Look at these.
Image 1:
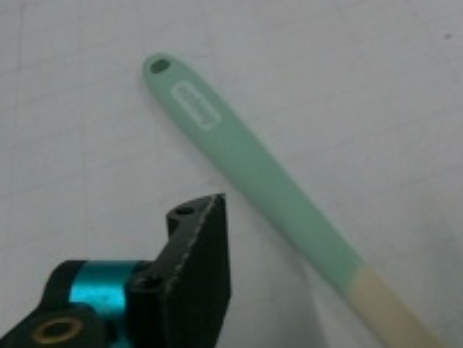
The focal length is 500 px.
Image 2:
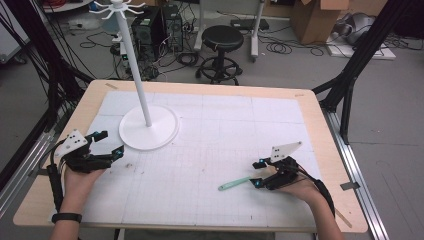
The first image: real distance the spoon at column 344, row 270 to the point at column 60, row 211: 88 mm.
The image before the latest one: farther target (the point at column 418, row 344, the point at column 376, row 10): The point at column 376, row 10.
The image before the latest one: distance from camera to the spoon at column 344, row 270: 121 mm.
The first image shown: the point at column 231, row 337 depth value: 121 mm.
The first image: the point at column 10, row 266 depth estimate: 152 mm.
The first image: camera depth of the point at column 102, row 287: 76 mm.
